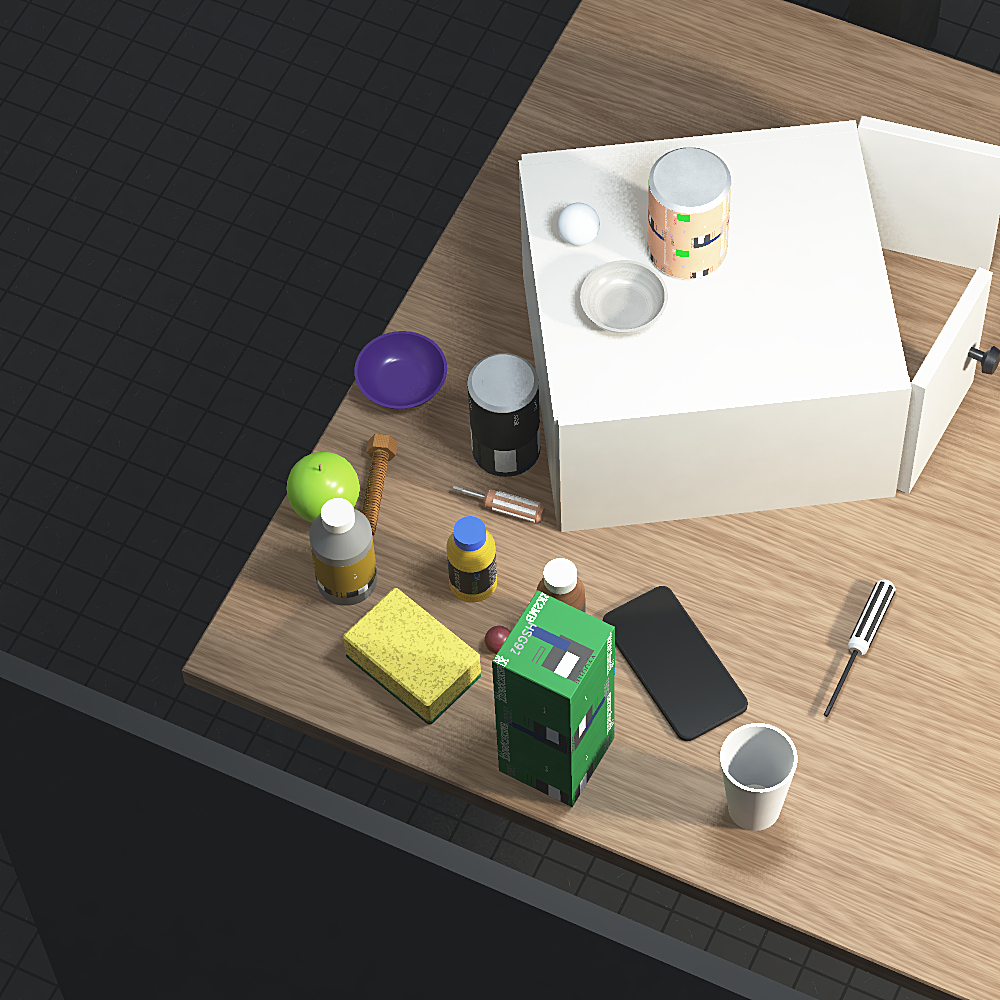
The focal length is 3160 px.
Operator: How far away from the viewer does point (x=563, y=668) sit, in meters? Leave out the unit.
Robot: 2.67
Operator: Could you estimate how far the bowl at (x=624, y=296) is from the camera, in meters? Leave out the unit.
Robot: 2.89
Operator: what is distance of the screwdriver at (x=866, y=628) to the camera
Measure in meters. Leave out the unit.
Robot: 2.90
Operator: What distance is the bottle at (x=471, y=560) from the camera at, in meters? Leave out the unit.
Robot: 2.89
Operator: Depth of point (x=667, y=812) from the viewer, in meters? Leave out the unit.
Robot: 2.83
